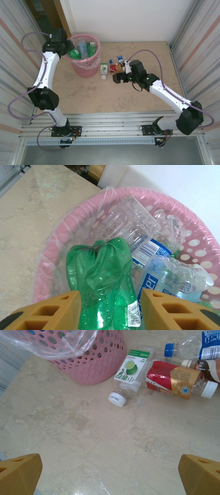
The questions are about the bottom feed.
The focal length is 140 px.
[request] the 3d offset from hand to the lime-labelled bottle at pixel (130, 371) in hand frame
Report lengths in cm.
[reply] Shift 5 centimeters to the right, 1 centimeter up and 26 centimeters forward.
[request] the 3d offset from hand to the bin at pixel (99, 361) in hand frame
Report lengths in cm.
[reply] Shift 3 centimeters to the left, 4 centimeters up and 27 centimeters forward.
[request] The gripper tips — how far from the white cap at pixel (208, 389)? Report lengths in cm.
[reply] About 24 centimeters from the white cap at pixel (208, 389).
